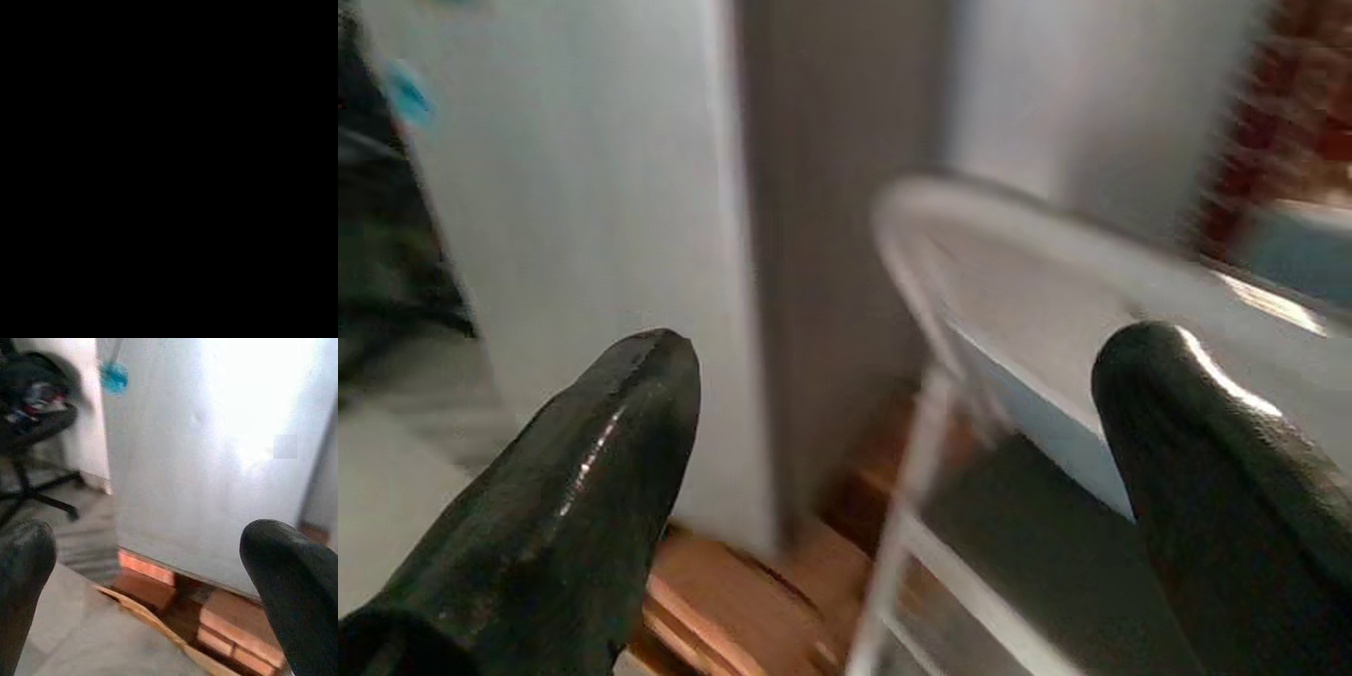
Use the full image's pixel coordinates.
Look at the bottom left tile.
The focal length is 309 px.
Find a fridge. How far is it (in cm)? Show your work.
Position in the image: (226, 466)
Endpoints: (103, 401), (312, 471)
Span in pixels = √((312 − 103)² + (471 − 401)²) = 220 px
Real span ≈ 45.0 cm
Depth = focal length × real span ÷ span in pixels = 309 × 45.0 ÷ 220 = 63.2 cm
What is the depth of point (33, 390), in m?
1.127
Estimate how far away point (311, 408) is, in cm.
48.4
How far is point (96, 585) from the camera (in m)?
1.058
